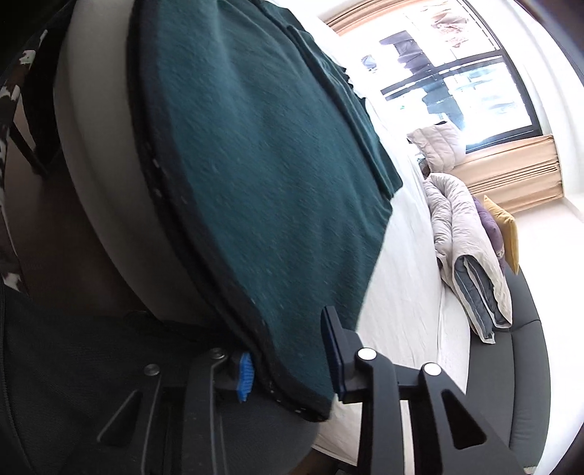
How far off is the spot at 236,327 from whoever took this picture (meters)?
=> roughly 0.077 meters
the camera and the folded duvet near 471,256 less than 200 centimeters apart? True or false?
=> true
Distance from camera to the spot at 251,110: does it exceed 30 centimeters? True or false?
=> false
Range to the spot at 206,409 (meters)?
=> roughly 0.046 meters
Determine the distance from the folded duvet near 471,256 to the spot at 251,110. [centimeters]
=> roughly 102.9 centimeters
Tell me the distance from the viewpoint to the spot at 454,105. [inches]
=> roughly 82.2 inches
